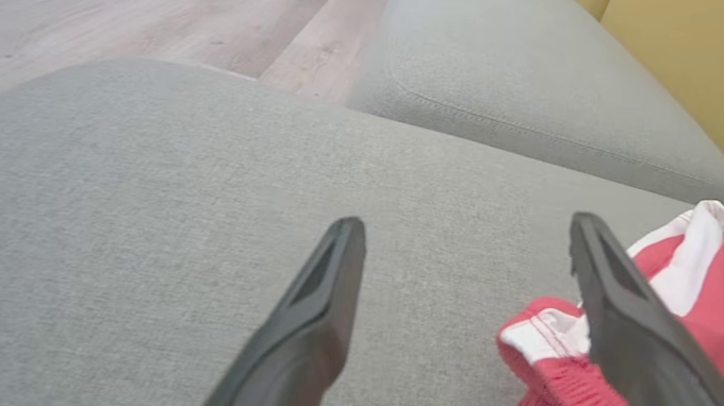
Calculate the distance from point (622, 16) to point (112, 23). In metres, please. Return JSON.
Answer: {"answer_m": 1.329}
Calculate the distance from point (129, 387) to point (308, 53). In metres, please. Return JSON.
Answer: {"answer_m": 1.419}
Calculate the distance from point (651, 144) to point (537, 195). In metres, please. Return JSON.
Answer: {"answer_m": 0.359}
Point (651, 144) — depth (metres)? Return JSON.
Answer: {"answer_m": 0.640}
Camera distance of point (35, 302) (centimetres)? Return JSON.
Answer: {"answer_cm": 23.9}
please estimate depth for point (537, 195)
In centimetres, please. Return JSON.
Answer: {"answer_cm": 39.2}
